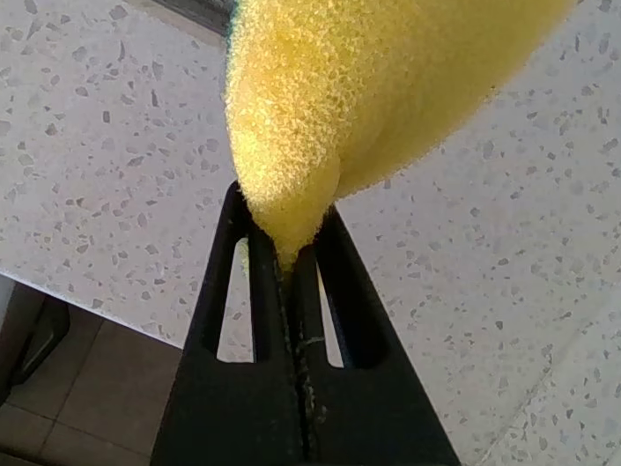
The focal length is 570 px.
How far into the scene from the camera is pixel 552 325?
228mm

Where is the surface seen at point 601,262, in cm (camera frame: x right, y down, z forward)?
(10.2, 1.0, 22.2)

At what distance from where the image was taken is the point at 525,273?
0.219 metres

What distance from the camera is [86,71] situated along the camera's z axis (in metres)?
0.168

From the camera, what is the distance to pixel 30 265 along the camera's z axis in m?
0.185

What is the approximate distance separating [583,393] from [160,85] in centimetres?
18.1

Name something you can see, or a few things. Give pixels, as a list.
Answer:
- sponge (379, 48)

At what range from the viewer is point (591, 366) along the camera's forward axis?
221mm

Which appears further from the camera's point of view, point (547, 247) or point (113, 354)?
point (113, 354)

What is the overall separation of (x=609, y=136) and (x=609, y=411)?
92mm

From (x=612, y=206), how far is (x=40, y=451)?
4.169 feet

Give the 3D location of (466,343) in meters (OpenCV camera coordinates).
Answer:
(0.057, 0.041, 0.225)

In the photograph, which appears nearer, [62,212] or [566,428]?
[62,212]

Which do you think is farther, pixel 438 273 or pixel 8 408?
pixel 8 408

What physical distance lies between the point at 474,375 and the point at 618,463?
5.1cm

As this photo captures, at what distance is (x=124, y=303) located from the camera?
0.195 m

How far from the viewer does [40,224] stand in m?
0.180

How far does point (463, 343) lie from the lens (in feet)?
0.737
